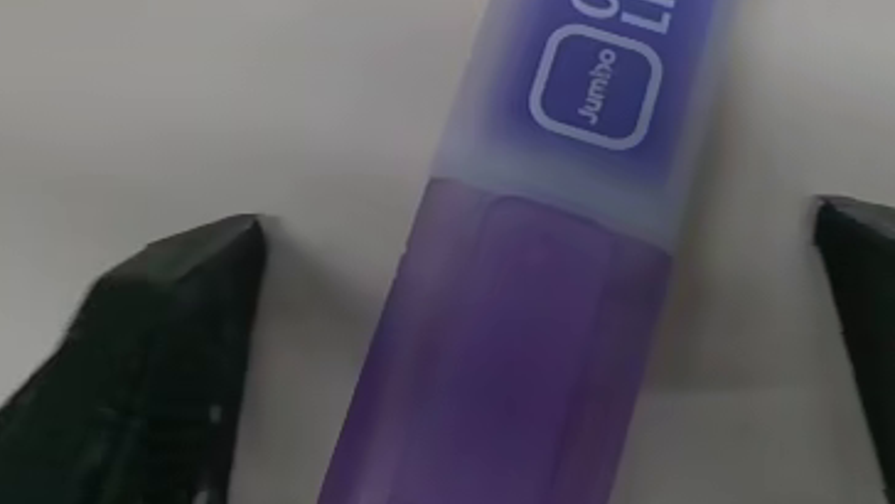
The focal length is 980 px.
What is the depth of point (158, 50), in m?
0.116
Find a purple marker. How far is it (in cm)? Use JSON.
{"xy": [470, 478], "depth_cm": 9.1}
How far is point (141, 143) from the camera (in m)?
0.112
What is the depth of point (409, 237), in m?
0.108
